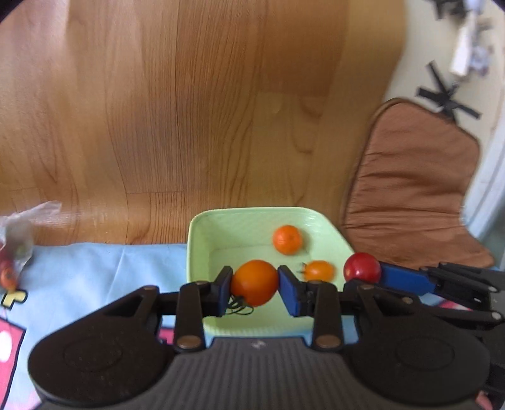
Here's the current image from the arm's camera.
Input: Would the round orange tomato at (254, 283) take up more of the picture if it were relocated to the small oval orange tomato at (319, 270)'s position?
Output: no
Input: With col = 1 - int(2 * x / width), which index would the light blue cartoon cloth at (95, 271) get, column 1 or column 0?
Output: column 1
